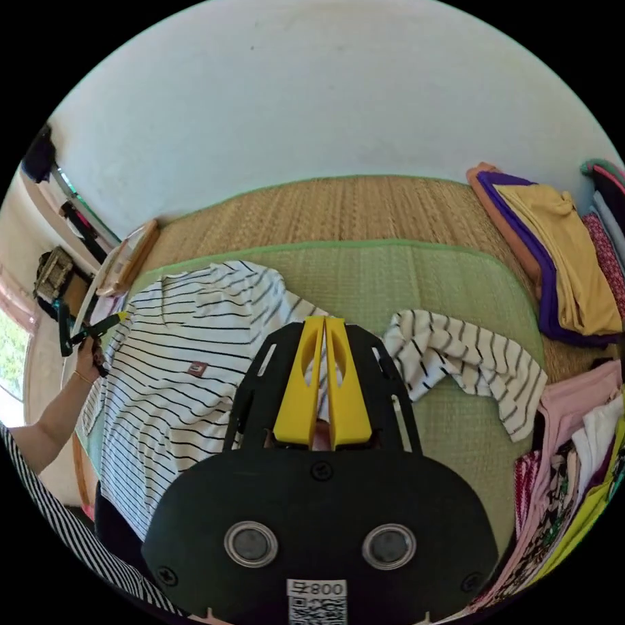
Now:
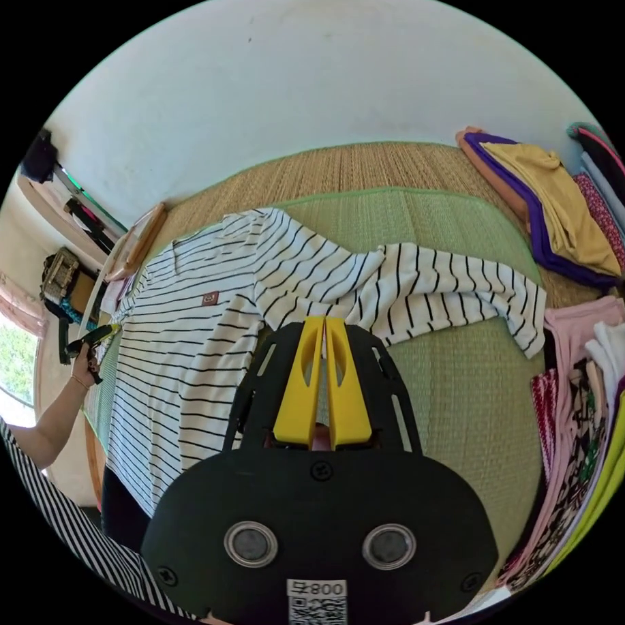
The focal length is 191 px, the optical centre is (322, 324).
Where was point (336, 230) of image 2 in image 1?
[335, 291]
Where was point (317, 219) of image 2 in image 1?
[314, 274]
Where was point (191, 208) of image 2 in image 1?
[183, 231]
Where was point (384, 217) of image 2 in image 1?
[388, 280]
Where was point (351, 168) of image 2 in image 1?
[354, 209]
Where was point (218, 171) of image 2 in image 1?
[212, 193]
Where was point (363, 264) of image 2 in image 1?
hidden
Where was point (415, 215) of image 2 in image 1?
[422, 280]
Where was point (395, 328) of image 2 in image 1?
hidden
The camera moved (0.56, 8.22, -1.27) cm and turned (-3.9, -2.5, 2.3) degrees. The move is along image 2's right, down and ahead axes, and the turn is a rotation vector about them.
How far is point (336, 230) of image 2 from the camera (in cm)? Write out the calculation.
Match in image 1: (335, 291)
Lens distortion: too large to triangulate
Estimated depth ≈ 27.7 cm
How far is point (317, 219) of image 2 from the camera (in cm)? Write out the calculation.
Match in image 1: (314, 274)
Lens distortion: too large to triangulate
Estimated depth ≈ 29.5 cm
